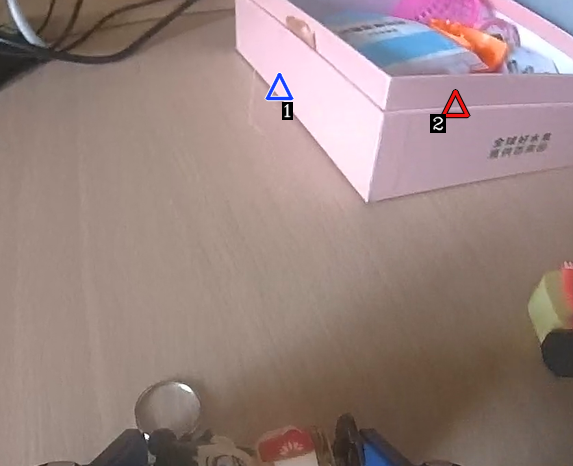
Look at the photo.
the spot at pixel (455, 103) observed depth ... 9 in
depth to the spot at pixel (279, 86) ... 13 in
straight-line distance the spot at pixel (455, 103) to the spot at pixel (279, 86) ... 5 in
